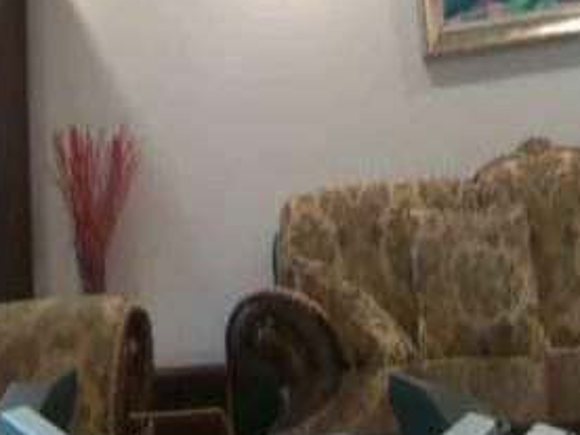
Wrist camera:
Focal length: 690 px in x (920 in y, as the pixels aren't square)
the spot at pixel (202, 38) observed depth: 2.994 m
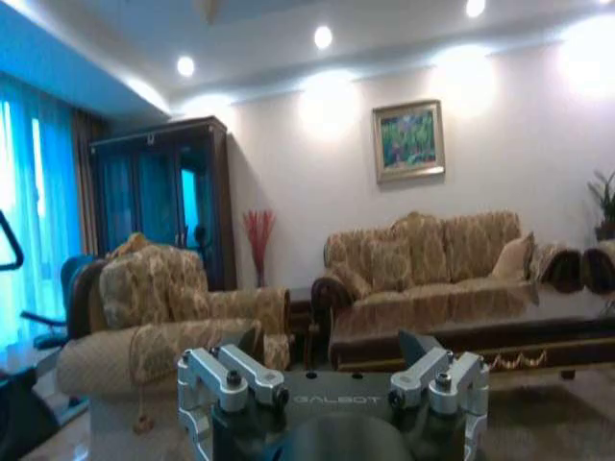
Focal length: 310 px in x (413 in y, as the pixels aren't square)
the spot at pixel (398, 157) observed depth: 3.627 m
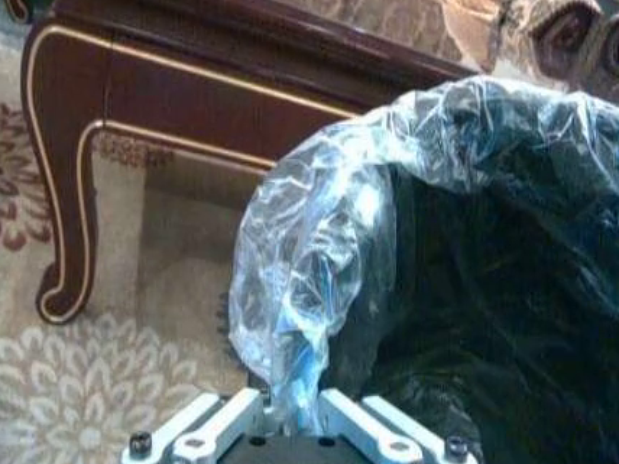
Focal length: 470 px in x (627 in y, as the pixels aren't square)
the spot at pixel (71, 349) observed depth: 0.779 m
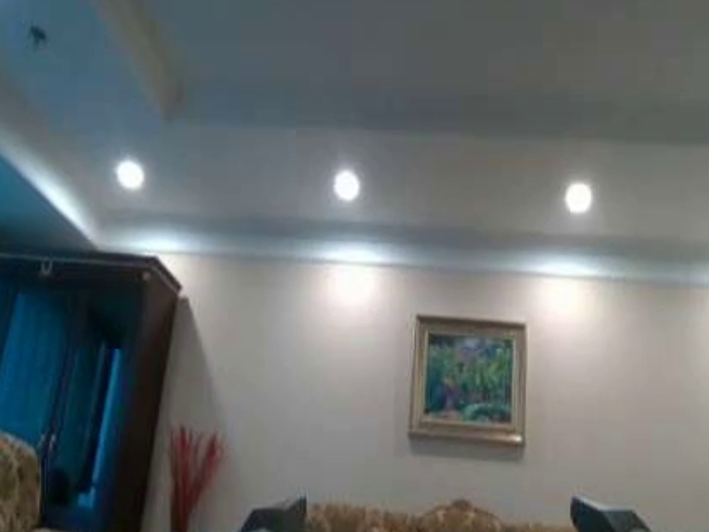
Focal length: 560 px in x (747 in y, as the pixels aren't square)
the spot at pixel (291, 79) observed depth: 3.306 m
